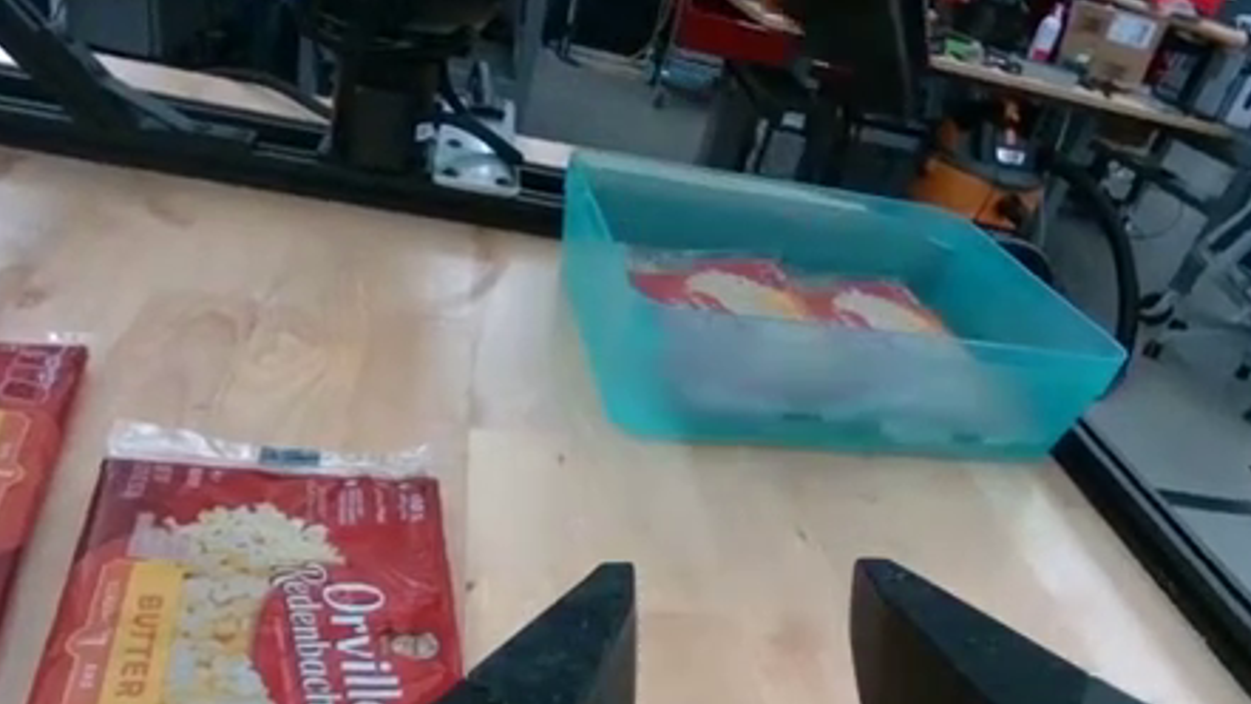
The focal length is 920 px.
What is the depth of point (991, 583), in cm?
37.1
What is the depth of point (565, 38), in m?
4.035
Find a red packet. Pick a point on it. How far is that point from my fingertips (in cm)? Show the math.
Where the fingertips would meet: at (740, 595), depth ≈ 10.9 cm
Red packet: at (253, 642), depth ≈ 24.6 cm
Ahead = object depth − fingertip depth = 24.6 − 10.9 = 13.7 cm
Right of the fingertips ≈ -11.8 cm
Down from the fingertips ≈ 3.6 cm
Straight-line distance = √(ahead² + right² + down²) = √(13.7² + (-11.8)² + 3.6²) = 18.4 cm
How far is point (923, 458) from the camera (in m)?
0.442
